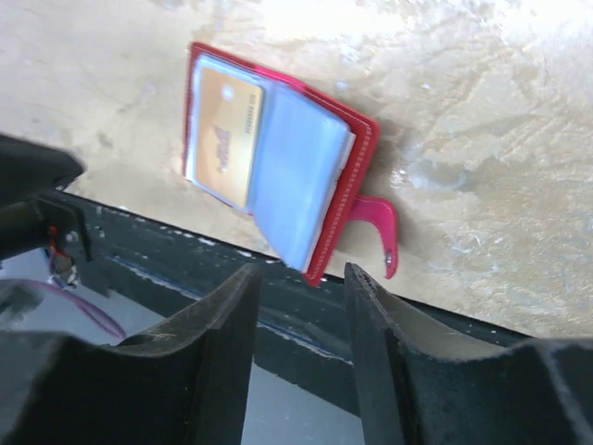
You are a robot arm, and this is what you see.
Estimate the distance that separates the gold card located at (x=224, y=134) and pixel (x=319, y=278).
A: 2 inches
B: 3 inches
C: 5 inches
Answer: C
Give me the depth of pixel (x=83, y=125).
A: 50 inches
B: 14 inches
C: 27 inches
Answer: B
Does pixel (x=430, y=143) appear deeper in the image than the gold card located at (x=224, y=134)?
A: Yes
B: No
Answer: B
Can you tell if pixel (x=340, y=215) is closer to the camera than pixel (x=192, y=279)?
A: Yes
B: No
Answer: A
How far does pixel (x=561, y=317) lie from the point of view of this shot?
A: 7 inches
B: 4 inches
Answer: A
Tell me how far into the scene pixel (x=253, y=222) sits, measured from the camera.
A: 6 inches
B: 2 inches
C: 11 inches
D: 4 inches
Answer: C
